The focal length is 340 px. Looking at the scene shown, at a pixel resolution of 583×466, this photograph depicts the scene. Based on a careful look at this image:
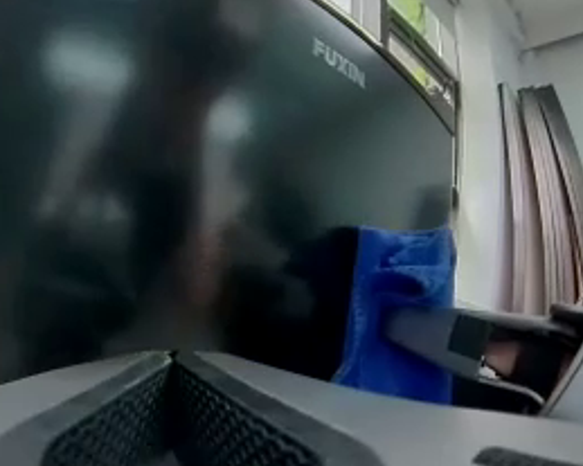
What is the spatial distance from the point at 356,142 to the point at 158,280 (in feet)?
0.530

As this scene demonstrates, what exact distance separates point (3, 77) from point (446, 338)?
9.66 inches

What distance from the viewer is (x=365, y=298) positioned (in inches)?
8.59

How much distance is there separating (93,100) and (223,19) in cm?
9.0

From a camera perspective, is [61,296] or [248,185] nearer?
[61,296]

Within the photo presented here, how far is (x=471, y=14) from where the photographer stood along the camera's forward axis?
239.1cm

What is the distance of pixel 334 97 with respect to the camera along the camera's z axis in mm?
220

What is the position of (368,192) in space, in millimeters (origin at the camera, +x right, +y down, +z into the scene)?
(54, -27, 246)

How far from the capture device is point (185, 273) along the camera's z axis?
0.156 m

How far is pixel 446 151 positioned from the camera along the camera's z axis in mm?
341

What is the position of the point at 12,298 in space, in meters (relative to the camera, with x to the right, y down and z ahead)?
(-0.108, 0.030, 0.105)

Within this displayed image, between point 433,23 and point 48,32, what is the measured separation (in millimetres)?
3045

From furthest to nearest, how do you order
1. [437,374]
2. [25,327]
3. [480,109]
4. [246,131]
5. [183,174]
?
[480,109]
[437,374]
[246,131]
[183,174]
[25,327]

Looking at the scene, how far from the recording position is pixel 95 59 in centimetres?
12.1

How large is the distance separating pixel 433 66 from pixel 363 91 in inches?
95.92

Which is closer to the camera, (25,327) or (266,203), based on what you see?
(25,327)

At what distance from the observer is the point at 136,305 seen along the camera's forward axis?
14.1 cm

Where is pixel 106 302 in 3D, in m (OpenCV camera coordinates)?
(-0.077, 0.033, 0.132)

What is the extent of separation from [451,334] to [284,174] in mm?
123

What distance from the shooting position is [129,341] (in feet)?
0.457

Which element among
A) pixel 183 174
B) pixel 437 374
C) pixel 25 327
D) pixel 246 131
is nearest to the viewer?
pixel 25 327

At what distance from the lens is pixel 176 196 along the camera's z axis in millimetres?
151

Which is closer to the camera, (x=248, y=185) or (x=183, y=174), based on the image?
(x=183, y=174)
